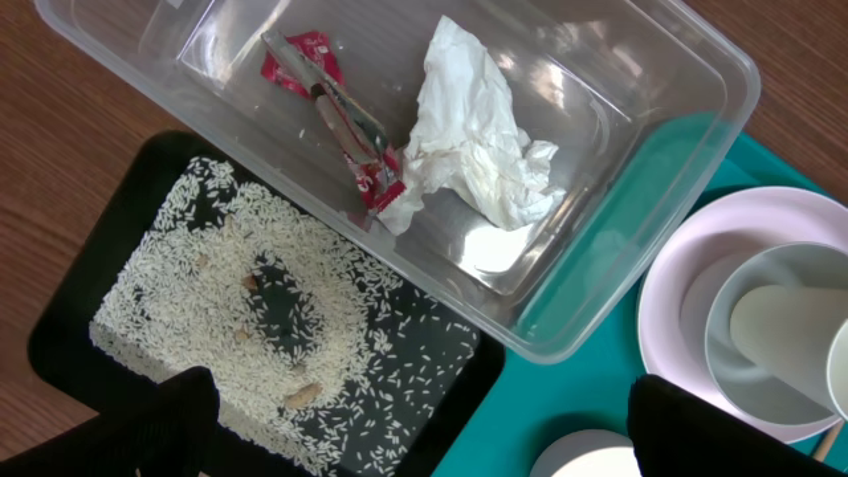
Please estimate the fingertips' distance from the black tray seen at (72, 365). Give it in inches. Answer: 13.5
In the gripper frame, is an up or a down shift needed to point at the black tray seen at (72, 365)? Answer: down
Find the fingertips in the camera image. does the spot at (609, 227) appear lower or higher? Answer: higher
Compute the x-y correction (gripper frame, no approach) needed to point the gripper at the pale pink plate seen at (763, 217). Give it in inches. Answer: 9.7 right, 2.0 down
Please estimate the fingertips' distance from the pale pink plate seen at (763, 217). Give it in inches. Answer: 13.0
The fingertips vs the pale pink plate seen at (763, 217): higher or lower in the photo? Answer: lower
